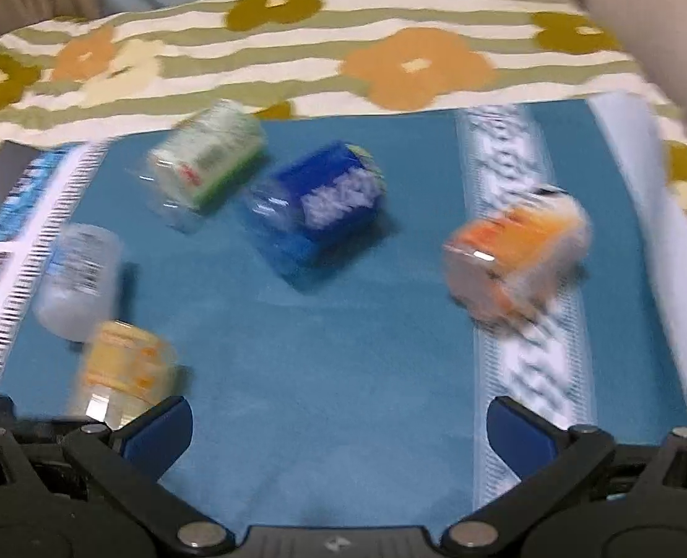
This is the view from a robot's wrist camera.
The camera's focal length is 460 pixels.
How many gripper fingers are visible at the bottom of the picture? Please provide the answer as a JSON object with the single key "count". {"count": 2}
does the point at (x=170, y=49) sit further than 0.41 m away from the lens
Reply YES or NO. YES
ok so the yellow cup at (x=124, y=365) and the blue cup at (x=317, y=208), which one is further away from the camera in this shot the blue cup
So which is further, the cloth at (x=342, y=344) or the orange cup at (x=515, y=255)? the cloth
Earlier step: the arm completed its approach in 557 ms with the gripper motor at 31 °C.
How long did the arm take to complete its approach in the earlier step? 557 ms
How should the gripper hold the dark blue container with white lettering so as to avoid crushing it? Grip its sides gently.
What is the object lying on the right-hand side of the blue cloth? An orange and clear container
